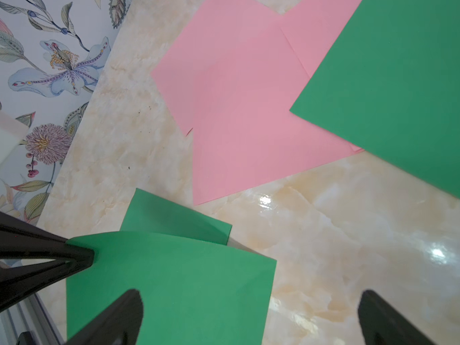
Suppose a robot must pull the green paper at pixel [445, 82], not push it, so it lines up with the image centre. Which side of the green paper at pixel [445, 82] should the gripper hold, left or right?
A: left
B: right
A
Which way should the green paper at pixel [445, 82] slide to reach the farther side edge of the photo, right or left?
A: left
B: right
A
